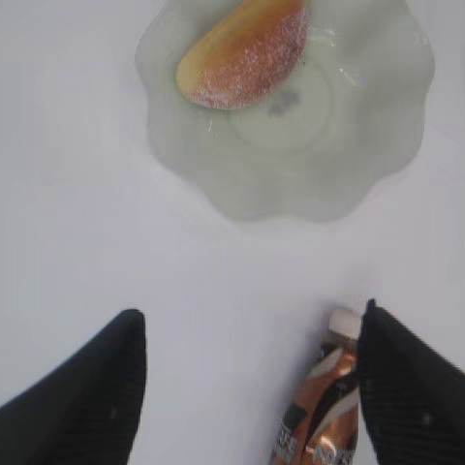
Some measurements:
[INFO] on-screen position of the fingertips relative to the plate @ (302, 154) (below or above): Below.
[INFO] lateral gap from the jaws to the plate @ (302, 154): Right by 4.5 cm.
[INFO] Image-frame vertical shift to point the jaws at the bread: Up.
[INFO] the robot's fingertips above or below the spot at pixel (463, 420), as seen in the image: Above.
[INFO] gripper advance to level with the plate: 28.9 cm.
